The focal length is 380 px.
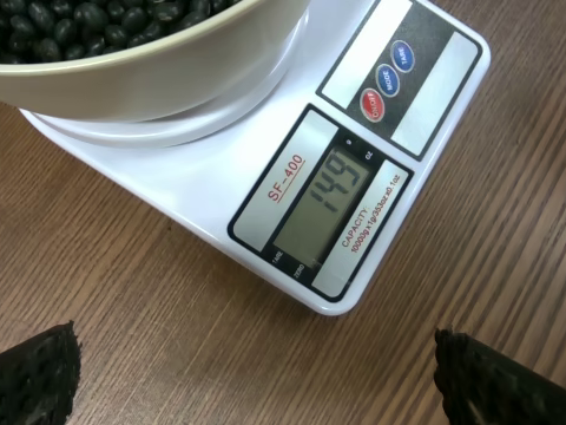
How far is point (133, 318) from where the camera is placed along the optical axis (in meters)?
0.169

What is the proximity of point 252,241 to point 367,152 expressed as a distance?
6.3cm

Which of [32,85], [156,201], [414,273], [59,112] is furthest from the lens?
[414,273]

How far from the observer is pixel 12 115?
0.611ft

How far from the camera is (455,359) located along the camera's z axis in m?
0.092

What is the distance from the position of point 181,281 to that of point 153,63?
0.364 ft

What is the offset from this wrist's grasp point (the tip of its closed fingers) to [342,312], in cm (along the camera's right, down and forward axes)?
(2.9, 0.7, 6.3)

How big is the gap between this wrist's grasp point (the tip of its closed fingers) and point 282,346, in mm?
79

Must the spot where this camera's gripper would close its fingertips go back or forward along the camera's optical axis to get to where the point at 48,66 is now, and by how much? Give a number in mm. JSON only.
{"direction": "back", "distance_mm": 17}

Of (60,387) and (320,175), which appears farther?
(320,175)

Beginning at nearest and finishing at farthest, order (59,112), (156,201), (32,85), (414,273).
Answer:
(32,85) < (59,112) < (156,201) < (414,273)

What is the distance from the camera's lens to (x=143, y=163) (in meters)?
0.160

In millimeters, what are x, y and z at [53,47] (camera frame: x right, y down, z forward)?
(-83, -59, 133)

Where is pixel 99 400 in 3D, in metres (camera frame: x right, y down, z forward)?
(-0.080, 0.082, 0.162)

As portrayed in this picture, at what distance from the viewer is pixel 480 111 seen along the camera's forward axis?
19.7 cm

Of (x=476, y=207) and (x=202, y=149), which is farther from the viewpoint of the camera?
(x=476, y=207)

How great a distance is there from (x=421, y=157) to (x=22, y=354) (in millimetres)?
160

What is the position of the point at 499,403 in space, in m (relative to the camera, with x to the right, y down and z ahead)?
(0.042, 0.037, 0.076)

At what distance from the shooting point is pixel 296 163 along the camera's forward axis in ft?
0.538

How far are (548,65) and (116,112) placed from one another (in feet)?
0.705

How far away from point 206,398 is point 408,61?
0.176 meters

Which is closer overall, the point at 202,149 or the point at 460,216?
the point at 202,149

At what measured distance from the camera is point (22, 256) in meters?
0.173

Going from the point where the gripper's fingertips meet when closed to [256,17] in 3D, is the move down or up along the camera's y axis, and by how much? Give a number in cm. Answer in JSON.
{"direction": "up", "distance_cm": 8.1}

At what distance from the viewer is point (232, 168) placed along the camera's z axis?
0.161 metres

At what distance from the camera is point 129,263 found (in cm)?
17.4

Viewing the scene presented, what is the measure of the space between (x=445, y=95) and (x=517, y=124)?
0.157 ft
